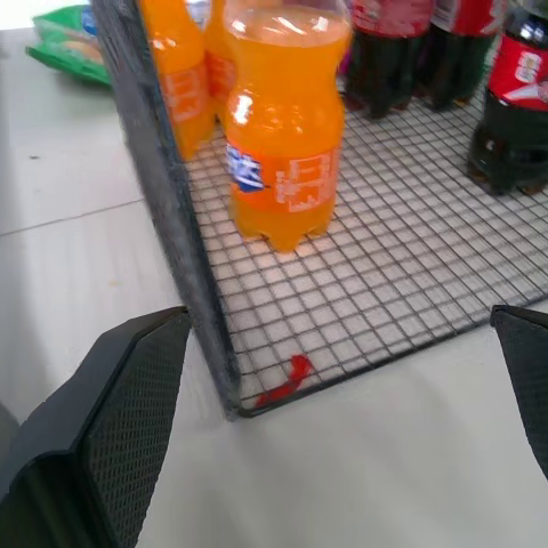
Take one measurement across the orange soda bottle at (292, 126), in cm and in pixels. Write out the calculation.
Actual span ≈ 5.9 cm
Edges: (224, 125), (342, 128)
Span in the image = √((342 - 224)² + (128 - 125)²) = 118 px
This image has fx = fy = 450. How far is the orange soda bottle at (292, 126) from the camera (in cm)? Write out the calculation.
Depth = focal length · actual span / span in the image = 450 · 5.9 / 118 = 22.5 cm
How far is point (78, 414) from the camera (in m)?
0.061
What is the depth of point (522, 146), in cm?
28.0
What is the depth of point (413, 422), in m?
0.199
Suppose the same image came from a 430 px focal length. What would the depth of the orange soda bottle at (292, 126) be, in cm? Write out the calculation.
Depth = focal length · actual span / span in the image = 430 · 5.9 / 118 = 21.5 cm
